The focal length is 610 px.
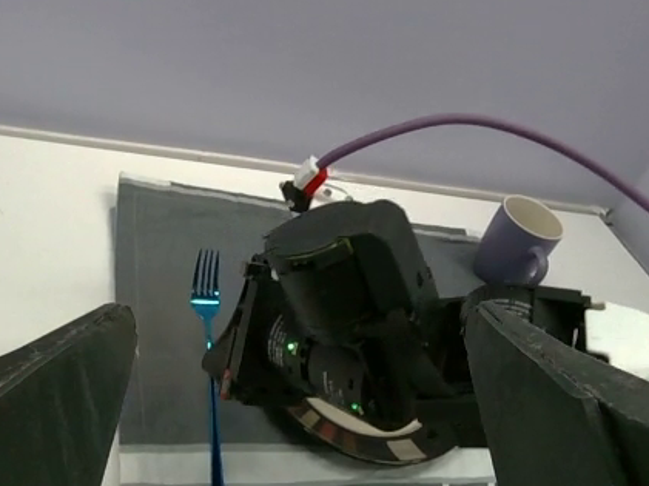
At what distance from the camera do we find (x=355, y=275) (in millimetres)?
289

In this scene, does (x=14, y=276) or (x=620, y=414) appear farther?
(x=14, y=276)

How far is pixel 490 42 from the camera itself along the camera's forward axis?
772mm

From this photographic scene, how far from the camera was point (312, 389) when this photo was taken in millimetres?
348

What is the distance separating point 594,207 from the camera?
103.1 centimetres

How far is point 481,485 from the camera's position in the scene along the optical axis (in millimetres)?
524

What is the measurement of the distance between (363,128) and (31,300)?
0.47 meters

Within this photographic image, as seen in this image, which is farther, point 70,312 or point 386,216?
point 70,312

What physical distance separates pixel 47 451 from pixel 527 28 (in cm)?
79.8

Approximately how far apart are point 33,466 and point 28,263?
500 millimetres

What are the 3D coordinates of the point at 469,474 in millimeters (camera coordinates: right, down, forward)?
(127, 204, 528)

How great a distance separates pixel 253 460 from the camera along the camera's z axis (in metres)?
0.47

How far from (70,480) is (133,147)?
66.7 cm

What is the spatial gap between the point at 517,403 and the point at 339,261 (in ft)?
0.58

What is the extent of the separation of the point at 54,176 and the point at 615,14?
2.376 ft

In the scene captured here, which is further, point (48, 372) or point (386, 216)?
point (386, 216)

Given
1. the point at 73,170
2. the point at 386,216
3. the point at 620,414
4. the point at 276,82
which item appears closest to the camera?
the point at 620,414

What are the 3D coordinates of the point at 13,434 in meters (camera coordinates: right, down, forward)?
(-0.049, 0.030, 0.093)

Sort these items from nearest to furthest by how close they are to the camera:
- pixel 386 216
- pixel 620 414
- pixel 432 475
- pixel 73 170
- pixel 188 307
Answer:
pixel 620 414 < pixel 386 216 < pixel 432 475 < pixel 188 307 < pixel 73 170

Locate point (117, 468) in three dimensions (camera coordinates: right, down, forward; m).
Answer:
(-0.150, 0.163, 0.433)

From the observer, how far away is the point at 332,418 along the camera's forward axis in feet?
1.70

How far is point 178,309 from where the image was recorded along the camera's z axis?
55.9cm

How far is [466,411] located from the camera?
0.28 metres
